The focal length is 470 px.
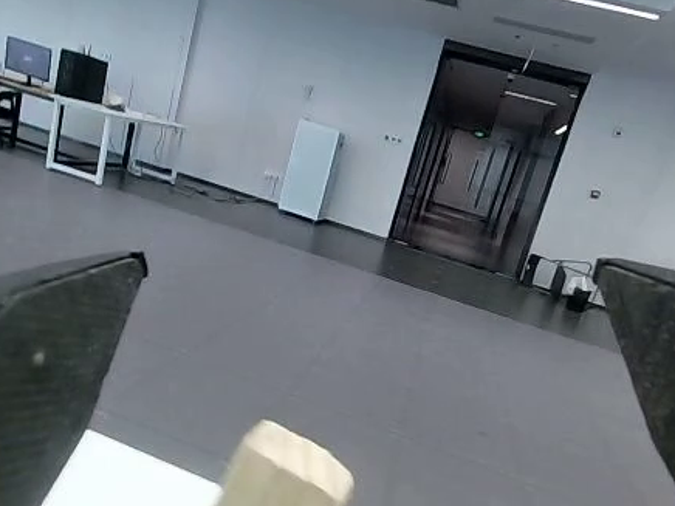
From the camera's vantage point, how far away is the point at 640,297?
0.079 m

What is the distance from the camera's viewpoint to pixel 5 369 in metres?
0.061

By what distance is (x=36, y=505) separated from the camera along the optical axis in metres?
0.073

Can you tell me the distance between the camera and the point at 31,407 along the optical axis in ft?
0.223

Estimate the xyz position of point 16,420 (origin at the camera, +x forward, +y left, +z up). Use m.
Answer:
(0.064, 0.041, -0.021)

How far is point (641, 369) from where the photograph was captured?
0.080m

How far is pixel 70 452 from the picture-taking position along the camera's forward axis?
8.2 cm

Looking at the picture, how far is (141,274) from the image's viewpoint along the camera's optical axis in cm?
10.2

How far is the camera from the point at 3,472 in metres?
0.062

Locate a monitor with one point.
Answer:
(28, 61)
